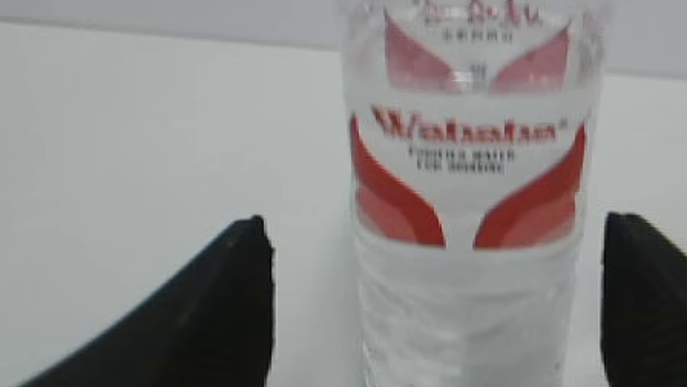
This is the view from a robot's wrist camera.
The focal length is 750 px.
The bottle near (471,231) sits 0.06 meters from the gripper's fingertips.
